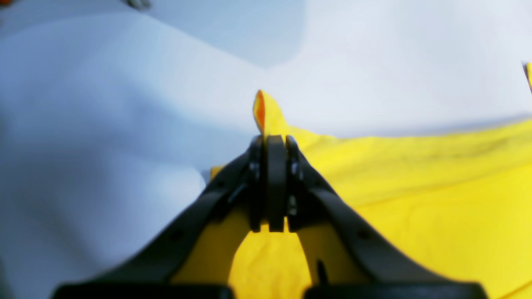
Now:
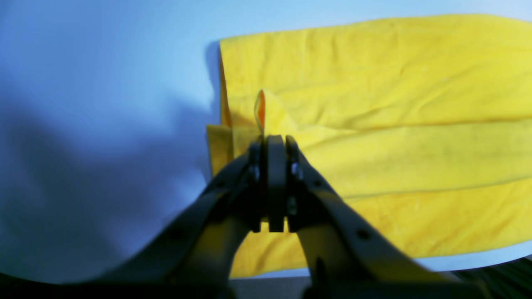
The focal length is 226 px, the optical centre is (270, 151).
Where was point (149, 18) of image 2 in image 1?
[150, 189]
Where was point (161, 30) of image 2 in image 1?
[160, 202]
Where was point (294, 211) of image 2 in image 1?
on the gripper
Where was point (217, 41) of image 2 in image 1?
hidden
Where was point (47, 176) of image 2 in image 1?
out of view
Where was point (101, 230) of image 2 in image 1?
out of view
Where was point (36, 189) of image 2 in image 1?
out of view
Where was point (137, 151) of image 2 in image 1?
out of view
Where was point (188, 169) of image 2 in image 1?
out of view
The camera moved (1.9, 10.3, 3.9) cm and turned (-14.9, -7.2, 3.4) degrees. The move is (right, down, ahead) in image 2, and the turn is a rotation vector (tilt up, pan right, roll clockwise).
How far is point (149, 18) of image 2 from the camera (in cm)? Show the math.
Match in image 1: (150, 189)
Lens distortion: small
Corrected for the turn = (150, 189) rotated by (14.9, 7.2, -3.4) degrees = (186, 135)
Shift in y = 135 - 18 = 117 px
Pixels from centre = 135 - 151 = -16 px
Depth = (focal length × move down - pixels from centre × move ahead) / shift = (226 × 10.3 - (-16) × 3.9) / 117 = (2327.8 - (-62.4)) / 117 = 2390.2 / 117 = 20.4 cm
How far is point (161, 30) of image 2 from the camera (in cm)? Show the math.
Match in image 1: (160, 202)
Lens distortion: small
Corrected for the turn = (160, 202) rotated by (14.9, 7.2, -3.4) degrees = (197, 146)
Shift in y = 146 - 30 = 116 px
Pixels from centre = 146 - 151 = -5 px
Depth = (focal length × move down - pixels from centre × move ahead) / shift = (226 × 10.3 - (-5) × 3.9) / 116 = (2327.8 - (-19.5)) / 116 = 2347.3 / 116 = 20.2 cm
